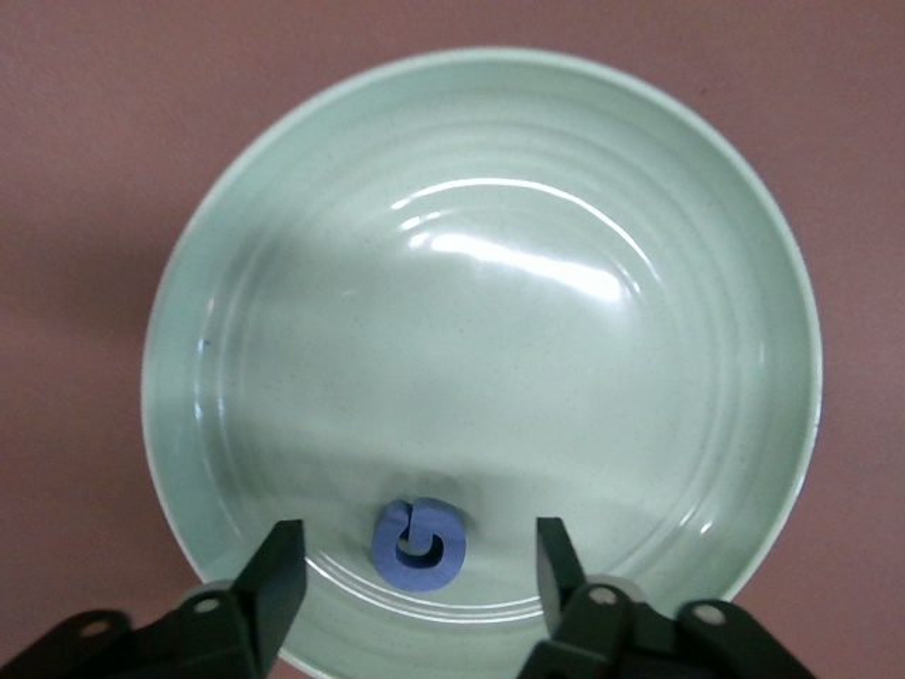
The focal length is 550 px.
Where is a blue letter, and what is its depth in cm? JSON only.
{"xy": [419, 539], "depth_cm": 17.8}
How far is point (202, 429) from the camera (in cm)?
16.1
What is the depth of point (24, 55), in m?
0.154
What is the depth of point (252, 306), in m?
0.162
